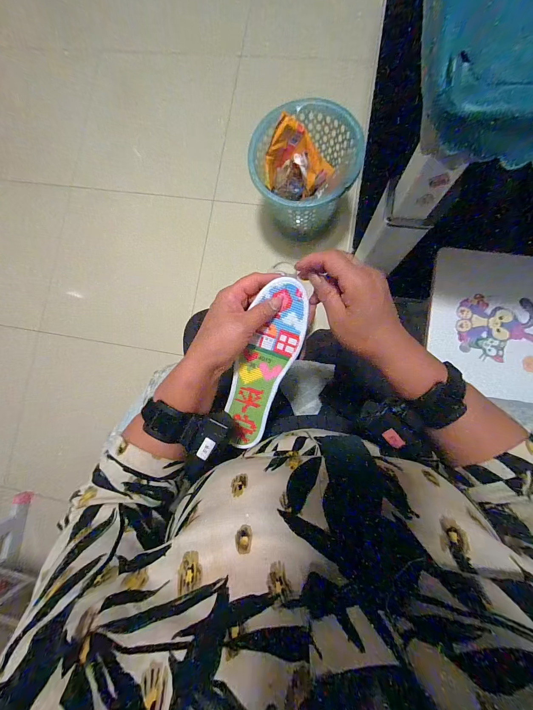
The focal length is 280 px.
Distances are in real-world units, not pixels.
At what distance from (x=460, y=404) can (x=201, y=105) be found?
1.734 meters

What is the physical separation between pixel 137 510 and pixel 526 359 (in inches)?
29.47

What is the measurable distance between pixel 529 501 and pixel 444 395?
10.4 centimetres

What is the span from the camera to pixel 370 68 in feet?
3.866

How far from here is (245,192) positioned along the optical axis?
1306 millimetres

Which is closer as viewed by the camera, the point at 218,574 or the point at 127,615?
the point at 127,615

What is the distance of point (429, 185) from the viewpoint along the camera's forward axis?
0.424m

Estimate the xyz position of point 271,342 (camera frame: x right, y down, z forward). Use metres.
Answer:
(0.006, -0.015, 0.318)

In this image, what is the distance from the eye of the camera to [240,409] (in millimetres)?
347

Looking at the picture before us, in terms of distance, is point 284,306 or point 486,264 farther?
point 486,264

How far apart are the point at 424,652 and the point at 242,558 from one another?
116 millimetres

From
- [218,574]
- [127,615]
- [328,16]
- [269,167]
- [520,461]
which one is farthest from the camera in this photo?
[328,16]

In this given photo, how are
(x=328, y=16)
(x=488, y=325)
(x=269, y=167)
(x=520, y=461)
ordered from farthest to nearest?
(x=328, y=16) → (x=269, y=167) → (x=488, y=325) → (x=520, y=461)

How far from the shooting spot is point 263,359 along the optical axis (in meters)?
0.325

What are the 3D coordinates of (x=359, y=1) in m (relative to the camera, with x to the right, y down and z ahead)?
(0.361, -1.367, 1.070)

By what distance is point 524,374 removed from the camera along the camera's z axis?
57.4 cm

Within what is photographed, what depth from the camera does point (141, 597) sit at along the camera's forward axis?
179 mm

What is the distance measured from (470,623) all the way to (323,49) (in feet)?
6.006

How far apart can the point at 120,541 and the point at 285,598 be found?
14.7 centimetres

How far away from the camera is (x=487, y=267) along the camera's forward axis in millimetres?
592

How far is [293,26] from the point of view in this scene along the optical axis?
3.885ft

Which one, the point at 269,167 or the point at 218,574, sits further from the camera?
the point at 269,167

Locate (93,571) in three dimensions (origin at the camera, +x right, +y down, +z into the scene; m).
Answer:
(-0.128, 0.161, 0.205)
